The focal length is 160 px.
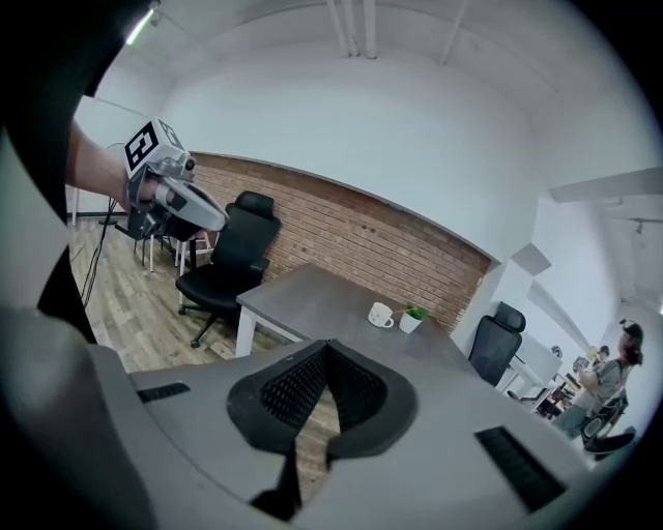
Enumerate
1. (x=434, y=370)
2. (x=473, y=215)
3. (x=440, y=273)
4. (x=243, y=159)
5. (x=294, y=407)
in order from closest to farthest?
1. (x=294, y=407)
2. (x=434, y=370)
3. (x=473, y=215)
4. (x=440, y=273)
5. (x=243, y=159)

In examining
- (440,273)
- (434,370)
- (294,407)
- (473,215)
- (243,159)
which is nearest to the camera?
(294,407)

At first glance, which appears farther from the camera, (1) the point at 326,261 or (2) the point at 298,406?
(1) the point at 326,261

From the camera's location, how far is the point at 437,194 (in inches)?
36.20

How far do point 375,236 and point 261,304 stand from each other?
3.093 feet

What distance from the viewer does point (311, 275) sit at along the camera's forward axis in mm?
1038

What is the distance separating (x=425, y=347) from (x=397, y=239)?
776 millimetres

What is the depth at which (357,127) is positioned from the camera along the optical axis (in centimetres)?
93.8

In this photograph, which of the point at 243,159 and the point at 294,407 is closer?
the point at 294,407

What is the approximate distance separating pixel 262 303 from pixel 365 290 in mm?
809

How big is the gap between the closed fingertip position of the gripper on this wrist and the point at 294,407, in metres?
0.049

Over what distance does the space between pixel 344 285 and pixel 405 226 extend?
65.1cm

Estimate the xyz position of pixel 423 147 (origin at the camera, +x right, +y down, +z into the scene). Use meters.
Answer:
(0.652, -0.833, 0.879)

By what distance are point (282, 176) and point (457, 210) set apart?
4.641ft

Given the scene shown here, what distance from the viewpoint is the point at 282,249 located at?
1329 millimetres

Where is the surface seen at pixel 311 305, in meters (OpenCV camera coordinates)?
(-0.093, 0.190, 0.683)

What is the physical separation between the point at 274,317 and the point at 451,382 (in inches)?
29.79

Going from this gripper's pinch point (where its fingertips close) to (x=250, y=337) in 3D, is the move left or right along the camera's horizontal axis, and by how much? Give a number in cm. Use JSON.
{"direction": "left", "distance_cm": 35.4}

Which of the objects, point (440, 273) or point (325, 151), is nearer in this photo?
point (325, 151)

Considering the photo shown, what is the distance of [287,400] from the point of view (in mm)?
67

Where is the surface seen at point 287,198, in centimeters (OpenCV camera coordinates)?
(-38.1, -55.7, 125.4)

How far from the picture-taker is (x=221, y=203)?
138.6cm

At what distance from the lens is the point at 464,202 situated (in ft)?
2.904

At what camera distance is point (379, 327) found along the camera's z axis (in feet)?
2.361

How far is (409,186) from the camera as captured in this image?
951 millimetres

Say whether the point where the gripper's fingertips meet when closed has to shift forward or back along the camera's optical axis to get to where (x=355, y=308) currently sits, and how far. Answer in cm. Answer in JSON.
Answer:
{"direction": "forward", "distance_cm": 71.8}

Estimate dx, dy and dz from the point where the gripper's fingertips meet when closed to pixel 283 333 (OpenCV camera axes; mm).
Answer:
(-165, 196, 406)
